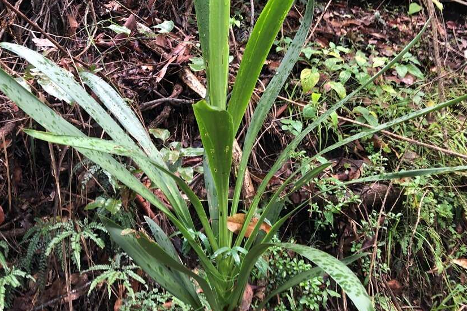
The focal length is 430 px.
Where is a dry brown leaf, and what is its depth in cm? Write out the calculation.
Location: (240, 221)
Opposite edges: (226, 221), (270, 228)
Apparent size = √((270 − 226)² + (228 − 221)²) = 45 px
Real size ≈ 9.3 cm
Depth = focal length × real size ÷ apparent size = 430 × 9.3 ÷ 45 = 88.9 cm
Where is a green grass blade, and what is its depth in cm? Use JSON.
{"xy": [271, 97], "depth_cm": 83.7}
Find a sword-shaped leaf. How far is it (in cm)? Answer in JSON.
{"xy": [268, 32], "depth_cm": 67.9}
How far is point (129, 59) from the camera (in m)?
1.313
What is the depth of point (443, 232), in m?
1.083
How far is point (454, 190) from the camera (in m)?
1.115
